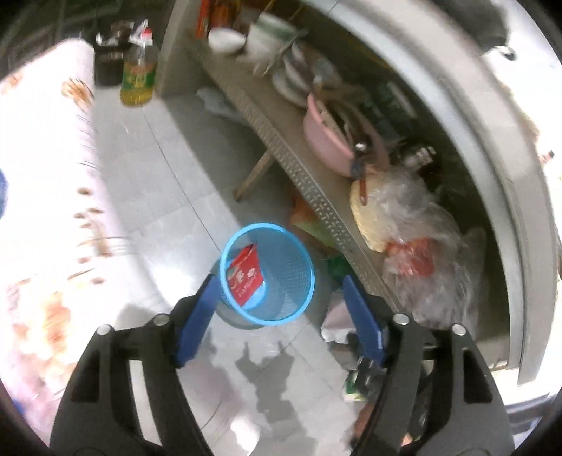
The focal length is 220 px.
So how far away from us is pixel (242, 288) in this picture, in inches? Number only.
22.8
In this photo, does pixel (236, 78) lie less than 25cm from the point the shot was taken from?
No
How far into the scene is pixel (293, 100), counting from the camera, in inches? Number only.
20.6
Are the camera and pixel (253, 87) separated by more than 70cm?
No
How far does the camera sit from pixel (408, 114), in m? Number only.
0.521
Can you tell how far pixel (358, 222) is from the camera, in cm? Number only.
47.2
